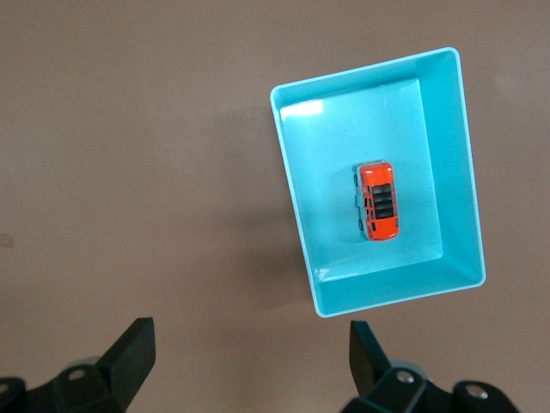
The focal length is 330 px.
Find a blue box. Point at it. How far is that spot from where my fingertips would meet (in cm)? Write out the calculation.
Where the fingertips would meet: pixel (255, 329), depth ≈ 16.4 cm
Blue box: pixel (396, 111), depth ≈ 52.1 cm
Forward = object depth − fingertip depth = 52.1 − 16.4 = 35.7 cm
Right of the fingertips ≈ 19.9 cm
Down from the fingertips ≈ -21.1 cm
Total distance = √(forward² + right² + down²) = √(35.7² + 19.9² + (-21.1)²) = 46.0 cm
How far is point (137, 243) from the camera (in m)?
0.557
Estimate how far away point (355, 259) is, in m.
0.557
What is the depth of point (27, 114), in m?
0.528
